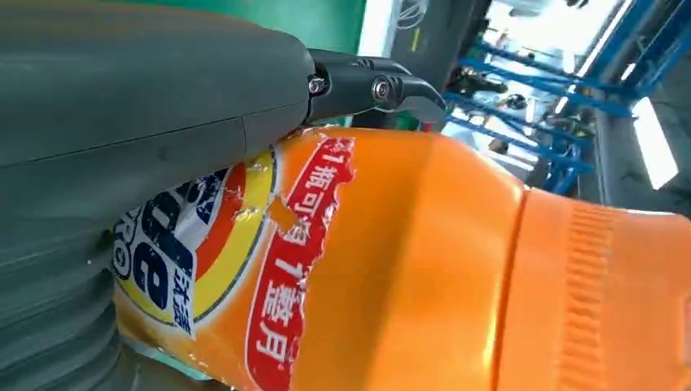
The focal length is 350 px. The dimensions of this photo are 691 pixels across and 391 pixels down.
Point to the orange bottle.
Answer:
(423, 268)

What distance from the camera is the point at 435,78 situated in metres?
0.987
